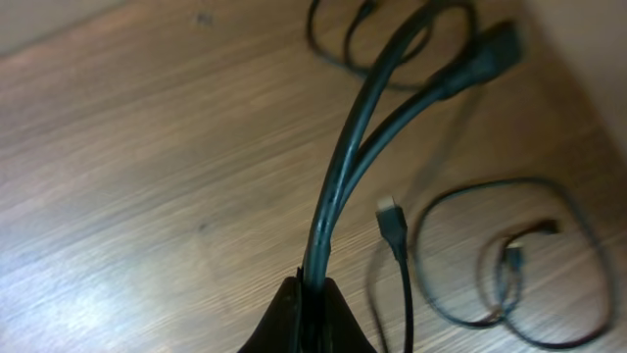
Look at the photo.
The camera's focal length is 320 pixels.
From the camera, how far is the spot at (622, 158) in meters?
0.375 metres
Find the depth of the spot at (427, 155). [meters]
0.367 metres
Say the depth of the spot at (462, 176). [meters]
0.366 metres
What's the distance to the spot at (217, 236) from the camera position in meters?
0.347 metres
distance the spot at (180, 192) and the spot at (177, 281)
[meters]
0.096 metres
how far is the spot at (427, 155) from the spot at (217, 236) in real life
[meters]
0.254 metres
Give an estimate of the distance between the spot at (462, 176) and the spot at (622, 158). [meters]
0.197 metres
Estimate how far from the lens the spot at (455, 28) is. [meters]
0.387 metres
